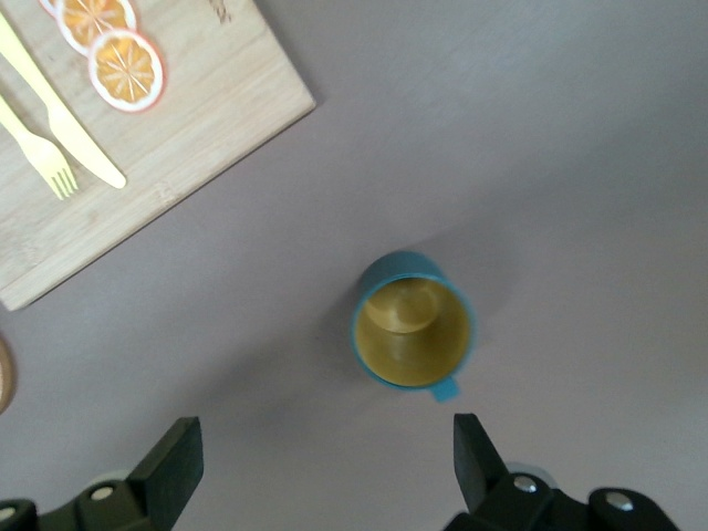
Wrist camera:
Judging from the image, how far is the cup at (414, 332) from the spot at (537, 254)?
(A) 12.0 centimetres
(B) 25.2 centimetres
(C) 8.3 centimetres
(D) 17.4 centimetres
(A)

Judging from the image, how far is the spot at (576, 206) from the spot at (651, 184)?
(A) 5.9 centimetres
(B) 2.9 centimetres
(A)

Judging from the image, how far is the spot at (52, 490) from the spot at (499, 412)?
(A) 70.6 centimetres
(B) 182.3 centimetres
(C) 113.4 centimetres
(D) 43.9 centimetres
(D)

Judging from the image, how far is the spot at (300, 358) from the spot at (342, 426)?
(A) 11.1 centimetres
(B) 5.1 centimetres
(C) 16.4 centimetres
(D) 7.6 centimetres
(D)

